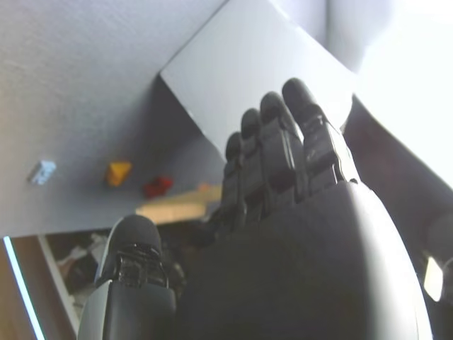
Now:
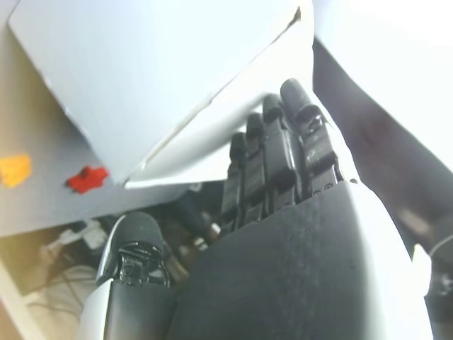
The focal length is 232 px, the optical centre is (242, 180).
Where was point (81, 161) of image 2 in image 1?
[157, 172]
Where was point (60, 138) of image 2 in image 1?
[153, 152]
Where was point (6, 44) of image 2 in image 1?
[152, 86]
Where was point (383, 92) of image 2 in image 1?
[397, 128]
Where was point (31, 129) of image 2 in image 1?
[140, 143]
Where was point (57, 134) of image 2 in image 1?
[153, 148]
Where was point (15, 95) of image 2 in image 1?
[142, 118]
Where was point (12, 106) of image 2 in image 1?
[137, 126]
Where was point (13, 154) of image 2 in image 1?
[122, 161]
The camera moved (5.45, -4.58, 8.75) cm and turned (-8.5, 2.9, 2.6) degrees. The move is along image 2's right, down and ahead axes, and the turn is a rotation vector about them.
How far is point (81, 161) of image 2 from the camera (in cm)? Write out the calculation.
Match in image 1: (157, 172)
Lens distortion: small
With the camera's turn undone = (157, 172) rotated by (8.5, -2.9, -2.6) degrees = (141, 141)
Parallax in x = 141 − 81 = 60 px
Pixels from centre = 141 − 242 = -101 px
Depth = (focal length × move right − pixels from centre × move ahead) / parallax = (232 × 5.45 − (-101) × 8.75) / 60 = (1264.4 − (-883.75)) / 60 = 2148.15 / 60 = 35.8 cm
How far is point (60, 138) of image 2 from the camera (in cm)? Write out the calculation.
Match in image 1: (153, 152)
Lens distortion: small
With the camera's turn undone = (153, 152) rotated by (8.5, -2.9, -2.6) degrees = (134, 120)
Parallax in x = 134 − 60 = 74 px
Pixels from centre = 134 − 242 = -108 px
Depth = (focal length × move right − pixels from centre × move ahead) / parallax = (232 × 5.45 − (-108) × 8.75) / 74 = (1264.4 − (-945)) / 74 = 2209.4 / 74 = 29.9 cm
